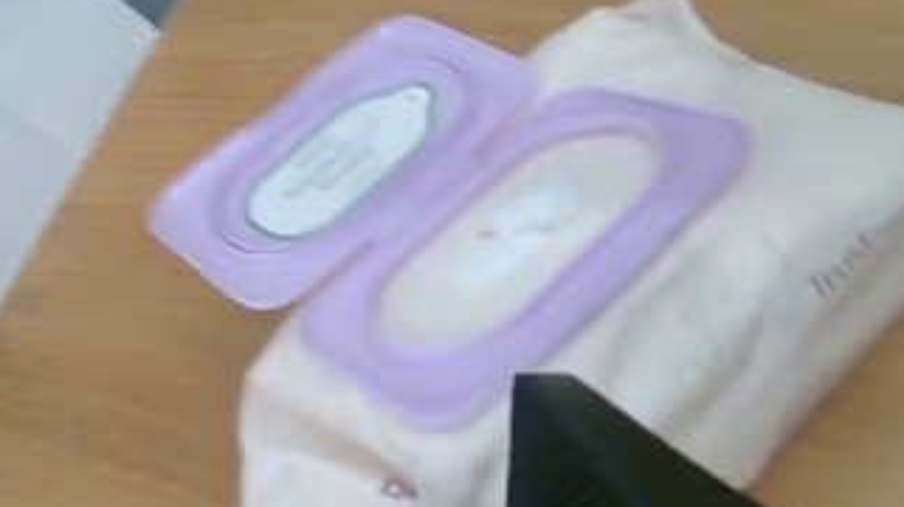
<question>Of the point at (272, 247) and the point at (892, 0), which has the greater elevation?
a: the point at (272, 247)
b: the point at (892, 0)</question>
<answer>a</answer>
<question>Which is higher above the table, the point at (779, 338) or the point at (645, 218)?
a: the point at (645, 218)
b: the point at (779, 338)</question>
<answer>a</answer>
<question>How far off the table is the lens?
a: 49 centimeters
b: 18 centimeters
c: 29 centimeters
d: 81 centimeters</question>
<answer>c</answer>
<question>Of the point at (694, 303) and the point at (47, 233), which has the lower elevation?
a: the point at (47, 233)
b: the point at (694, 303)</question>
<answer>a</answer>
